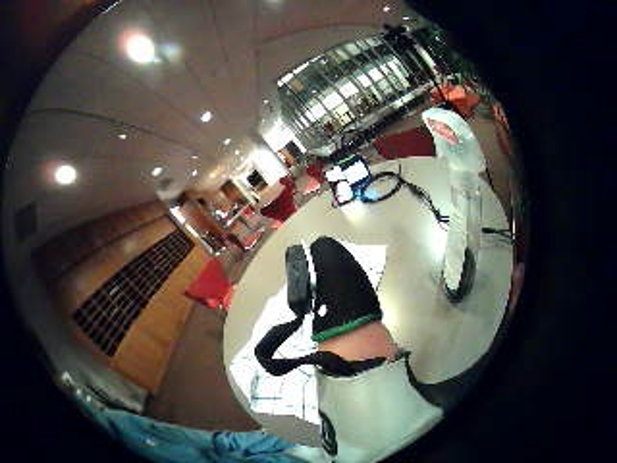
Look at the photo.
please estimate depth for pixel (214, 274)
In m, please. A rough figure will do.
1.4
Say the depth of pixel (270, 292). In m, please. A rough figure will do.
0.4
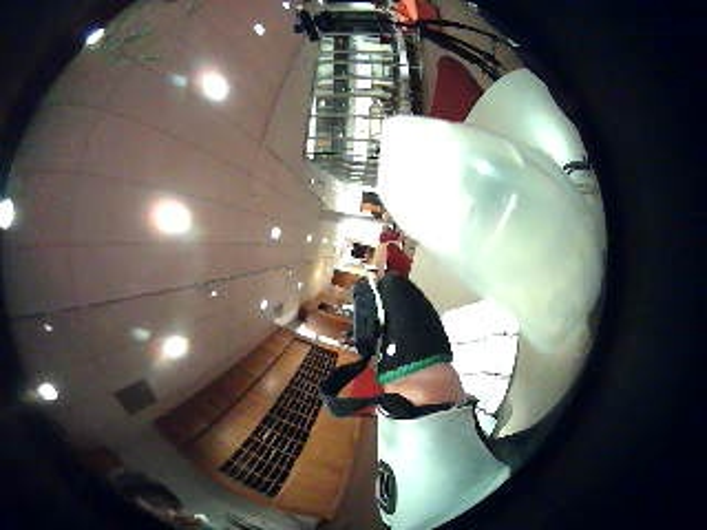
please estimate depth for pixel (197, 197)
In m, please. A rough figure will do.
1.7
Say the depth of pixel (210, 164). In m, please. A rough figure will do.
1.7
